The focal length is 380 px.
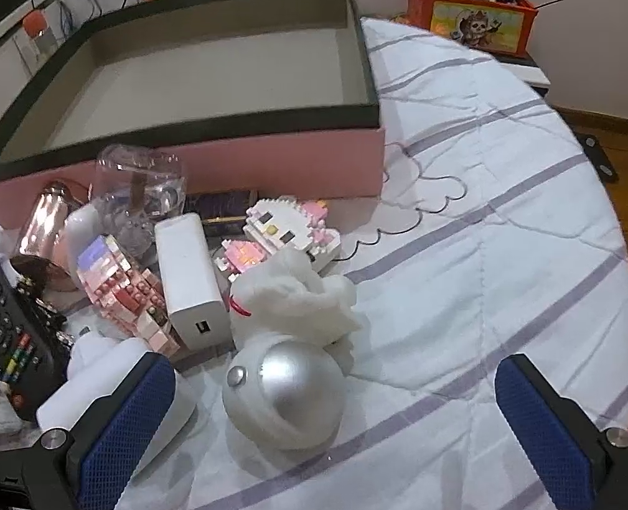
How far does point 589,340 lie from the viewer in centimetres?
14.9

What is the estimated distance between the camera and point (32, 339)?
0.157m

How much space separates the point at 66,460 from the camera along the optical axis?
0.062 meters

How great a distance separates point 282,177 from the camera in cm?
19.6

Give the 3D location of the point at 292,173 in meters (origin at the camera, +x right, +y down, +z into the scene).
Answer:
(-0.011, -0.042, 0.193)

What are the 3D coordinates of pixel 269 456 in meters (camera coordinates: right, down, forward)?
(-0.019, 0.081, 0.139)

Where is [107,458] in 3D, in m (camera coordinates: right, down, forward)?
(-0.048, 0.047, 0.070)

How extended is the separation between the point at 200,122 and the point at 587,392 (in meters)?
0.221

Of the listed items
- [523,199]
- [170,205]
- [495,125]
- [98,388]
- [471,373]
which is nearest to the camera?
[98,388]

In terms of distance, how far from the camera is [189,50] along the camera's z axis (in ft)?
1.055

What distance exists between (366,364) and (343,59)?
0.793 feet

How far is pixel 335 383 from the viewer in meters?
0.128

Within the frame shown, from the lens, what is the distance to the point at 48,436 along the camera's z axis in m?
0.065

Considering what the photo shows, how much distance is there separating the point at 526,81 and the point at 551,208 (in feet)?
2.685

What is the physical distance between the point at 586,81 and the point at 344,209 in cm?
151.7

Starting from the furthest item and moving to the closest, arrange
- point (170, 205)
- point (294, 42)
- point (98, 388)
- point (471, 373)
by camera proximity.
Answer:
point (294, 42)
point (170, 205)
point (471, 373)
point (98, 388)

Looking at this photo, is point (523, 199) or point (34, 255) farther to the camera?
point (523, 199)

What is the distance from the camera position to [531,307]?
163 millimetres

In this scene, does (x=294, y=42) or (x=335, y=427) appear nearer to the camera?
(x=335, y=427)

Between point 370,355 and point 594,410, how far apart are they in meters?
0.111

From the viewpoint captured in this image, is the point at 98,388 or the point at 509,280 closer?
the point at 98,388

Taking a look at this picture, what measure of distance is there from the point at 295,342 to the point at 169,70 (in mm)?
291

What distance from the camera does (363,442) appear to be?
139mm
